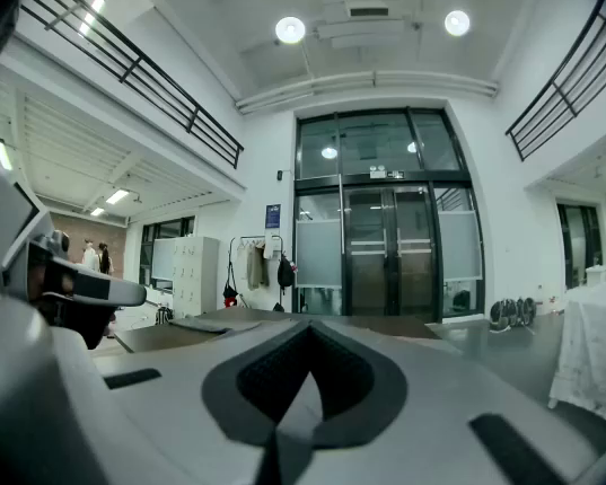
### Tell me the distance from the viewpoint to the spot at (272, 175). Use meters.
3.195

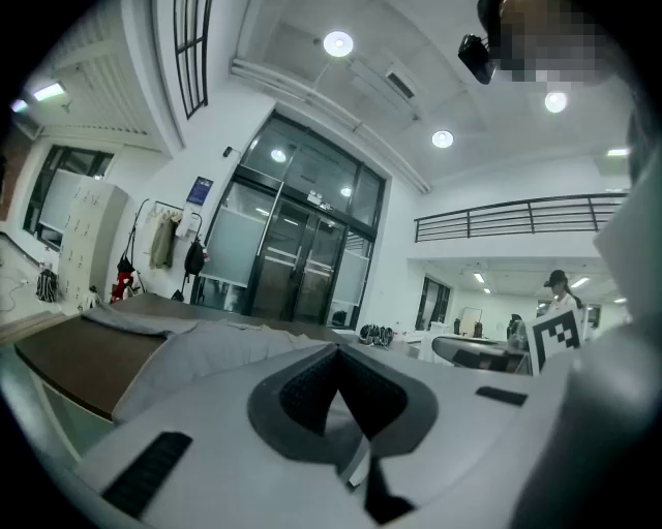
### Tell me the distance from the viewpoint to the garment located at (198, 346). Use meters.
0.378

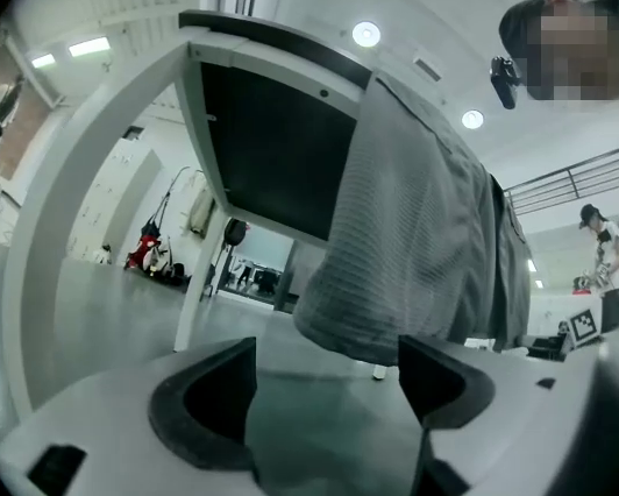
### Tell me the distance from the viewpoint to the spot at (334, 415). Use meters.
0.497

